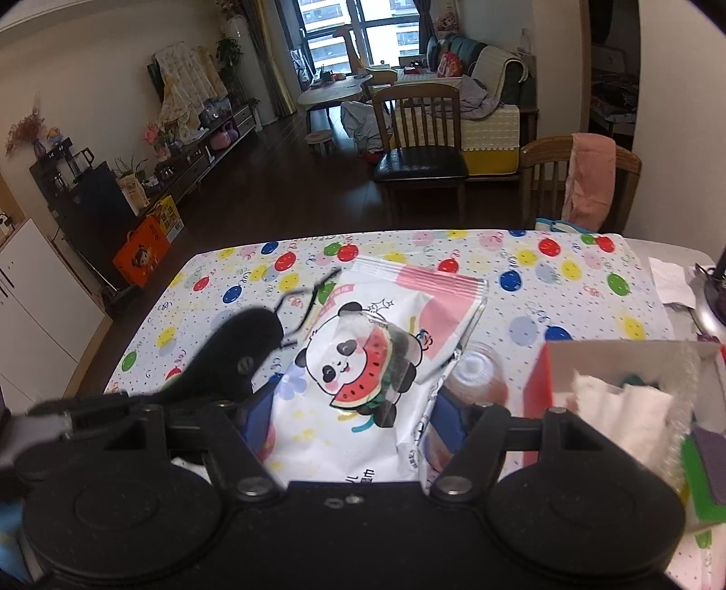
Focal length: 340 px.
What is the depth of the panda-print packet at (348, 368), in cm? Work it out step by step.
Actual size ≈ 5.7 cm
Edge pixels: (298, 349), (433, 401)
Apparent size = sqrt((433 - 298)^2 + (401 - 349)^2) = 145 px
Depth = focal length * actual size / apparent size = 340 * 5.7 / 145 = 13.4 cm
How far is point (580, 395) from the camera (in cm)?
22.0
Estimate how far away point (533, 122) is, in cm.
147.8
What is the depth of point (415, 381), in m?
0.125
